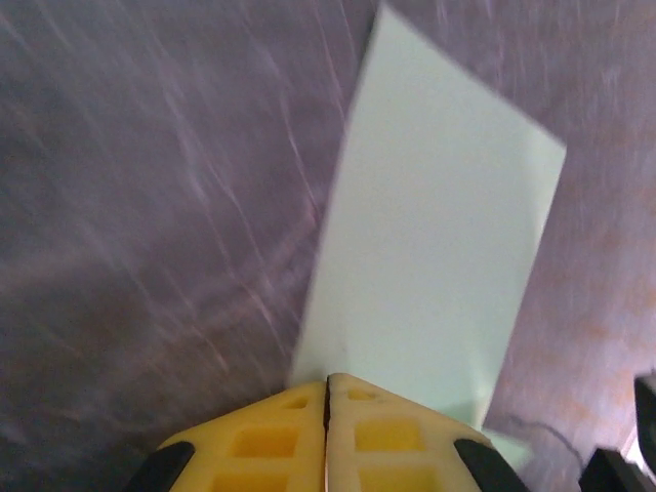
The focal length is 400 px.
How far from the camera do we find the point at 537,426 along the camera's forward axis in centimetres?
21.9

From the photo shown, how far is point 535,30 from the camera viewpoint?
14.0 cm

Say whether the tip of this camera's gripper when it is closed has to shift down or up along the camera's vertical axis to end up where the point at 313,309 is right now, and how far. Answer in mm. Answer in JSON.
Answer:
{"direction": "up", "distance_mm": 21}

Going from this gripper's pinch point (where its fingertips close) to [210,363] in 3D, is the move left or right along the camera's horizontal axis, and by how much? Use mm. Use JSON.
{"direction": "left", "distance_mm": 22}

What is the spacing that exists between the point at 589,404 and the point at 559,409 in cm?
8.2

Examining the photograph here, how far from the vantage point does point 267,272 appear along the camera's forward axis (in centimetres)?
7.9

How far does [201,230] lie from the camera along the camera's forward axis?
6.9 cm

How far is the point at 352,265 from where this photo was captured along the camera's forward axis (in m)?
0.096

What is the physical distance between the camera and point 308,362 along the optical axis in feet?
0.299

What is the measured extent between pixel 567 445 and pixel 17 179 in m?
0.336

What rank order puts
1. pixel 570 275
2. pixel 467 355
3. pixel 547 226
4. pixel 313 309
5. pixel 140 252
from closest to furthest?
pixel 140 252, pixel 313 309, pixel 467 355, pixel 547 226, pixel 570 275

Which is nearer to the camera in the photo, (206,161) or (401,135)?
(206,161)

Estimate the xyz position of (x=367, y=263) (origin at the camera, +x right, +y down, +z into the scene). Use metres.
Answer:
(0.011, 0.004, 0.099)

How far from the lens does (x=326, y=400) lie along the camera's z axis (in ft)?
0.258

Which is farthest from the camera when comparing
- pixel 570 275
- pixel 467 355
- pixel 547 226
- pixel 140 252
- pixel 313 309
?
pixel 570 275

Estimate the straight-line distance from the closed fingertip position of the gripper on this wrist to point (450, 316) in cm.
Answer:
5.7

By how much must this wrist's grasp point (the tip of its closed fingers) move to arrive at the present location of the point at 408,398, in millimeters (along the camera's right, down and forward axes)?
(25, 11, 29)

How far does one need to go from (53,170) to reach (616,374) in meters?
0.441

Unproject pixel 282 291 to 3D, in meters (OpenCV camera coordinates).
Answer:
(-0.008, 0.009, 0.083)

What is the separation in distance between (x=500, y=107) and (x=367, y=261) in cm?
7.7

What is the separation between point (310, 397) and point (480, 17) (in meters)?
0.114

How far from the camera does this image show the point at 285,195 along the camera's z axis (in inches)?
3.12

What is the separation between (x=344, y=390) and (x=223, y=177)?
4.7cm

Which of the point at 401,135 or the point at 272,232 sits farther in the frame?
the point at 401,135

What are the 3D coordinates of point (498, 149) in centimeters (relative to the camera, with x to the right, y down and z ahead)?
(5.9, -3.3, 13.6)

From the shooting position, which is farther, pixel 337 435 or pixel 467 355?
pixel 467 355

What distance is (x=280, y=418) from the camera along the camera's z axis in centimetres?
7.2
